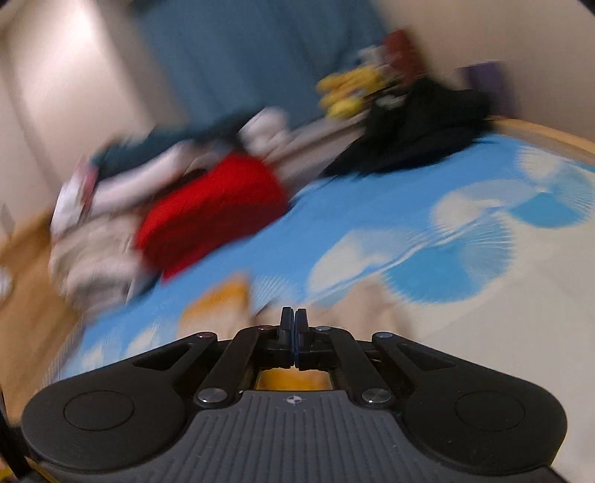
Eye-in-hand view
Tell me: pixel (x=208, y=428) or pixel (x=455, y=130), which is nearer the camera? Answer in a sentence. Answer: Depth-wise, of pixel (x=208, y=428) and pixel (x=455, y=130), the nearer is pixel (x=208, y=428).
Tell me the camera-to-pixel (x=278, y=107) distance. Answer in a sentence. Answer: Along the camera's viewing axis, pixel (x=278, y=107) is 1800mm out.
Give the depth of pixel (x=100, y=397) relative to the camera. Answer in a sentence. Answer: Pixel (x=100, y=397) has a depth from the camera of 47mm.
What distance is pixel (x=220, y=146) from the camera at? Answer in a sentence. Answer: The camera sees pixel (x=220, y=146) at a depth of 1006mm.
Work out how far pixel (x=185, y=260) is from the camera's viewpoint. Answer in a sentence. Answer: From where the picture was taken, pixel (x=185, y=260) is about 967mm away.
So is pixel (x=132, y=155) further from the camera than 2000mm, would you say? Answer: no
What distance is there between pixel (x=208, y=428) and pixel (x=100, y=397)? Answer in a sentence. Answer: The distance separating pixel (x=208, y=428) and pixel (x=100, y=397) is roughly 28mm.
